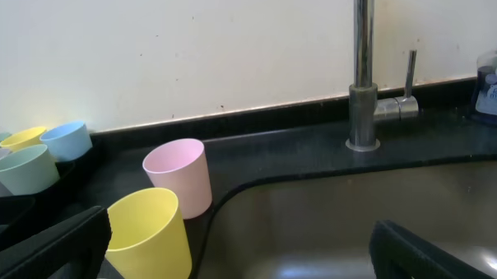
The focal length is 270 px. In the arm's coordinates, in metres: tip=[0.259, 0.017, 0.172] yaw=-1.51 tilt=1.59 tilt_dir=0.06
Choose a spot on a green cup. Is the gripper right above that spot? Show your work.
Green cup: pixel (25, 172)
Where the gripper would land: below the picture
Offset right in the picture ≈ -0.351 m
Offset up in the picture ≈ 0.248 m
Picture right, in the arm's axes = (cos(yaw), sin(yaw)) = (cos(-1.51), sin(-1.51)) = (0.061, -0.998)
Picture up, in the arm's axes = (-sin(yaw), cos(yaw)) = (0.998, 0.061)
Move = offset right × picture right + offset up × picture up = -0.351 × (0.061, -0.998) + 0.248 × (0.998, 0.061) = (0.226, 0.365) m
Goal = tip + move = (0.259, 0.017) + (0.226, 0.365) = (0.485, 0.382) m
Length of the move = √(0.226² + 0.365²) = 0.429 m
Lined up (within 0.02 m)? 0.429 ≥ 0.02, so no
